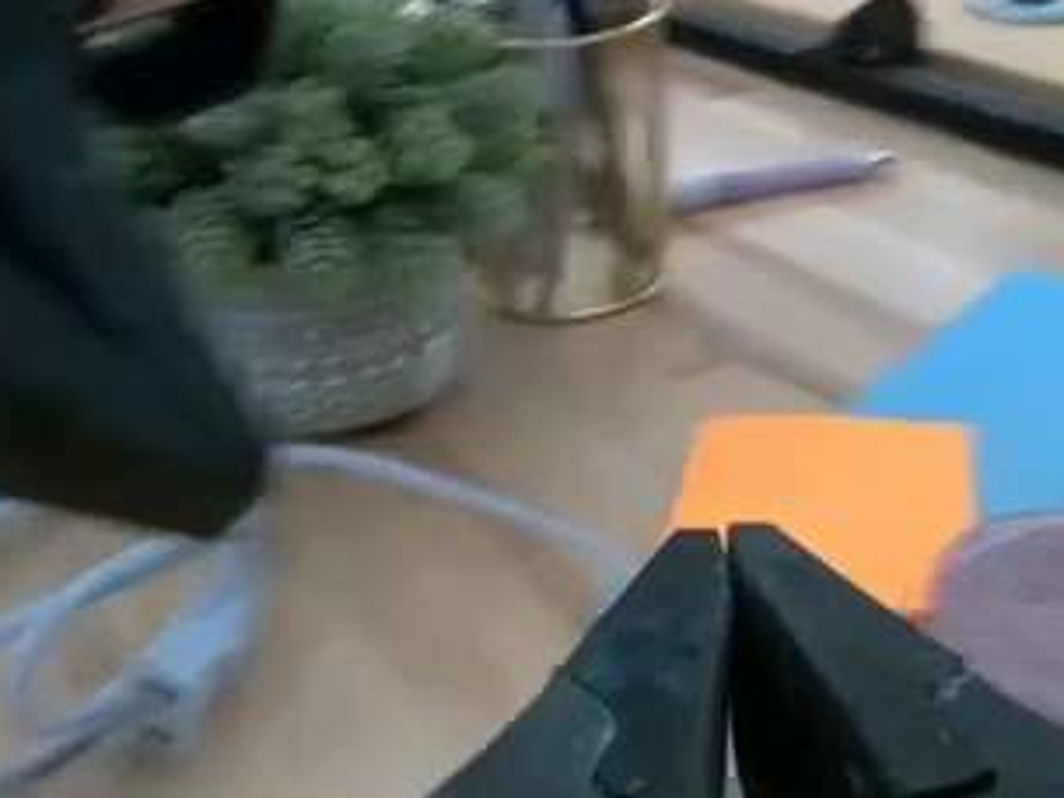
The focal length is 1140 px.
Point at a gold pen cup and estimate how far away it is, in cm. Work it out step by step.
Location: (575, 264)
Endpoints: (572, 36), (572, 320)
Size in the image = 320 - 36 = 284 px
Actual size ≈ 9.8 cm
Depth = focal length · actual size / size in the image = 1140 · 9.8 / 284 = 39.3 cm
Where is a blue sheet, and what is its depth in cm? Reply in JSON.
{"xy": [1058, 351], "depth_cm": 36.2}
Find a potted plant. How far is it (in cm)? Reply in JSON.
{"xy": [320, 190], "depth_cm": 28.8}
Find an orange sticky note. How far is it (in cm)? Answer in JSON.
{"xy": [855, 481], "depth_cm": 30.3}
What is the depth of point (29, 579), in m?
0.312
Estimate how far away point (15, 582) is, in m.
0.311
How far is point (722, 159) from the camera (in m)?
0.523
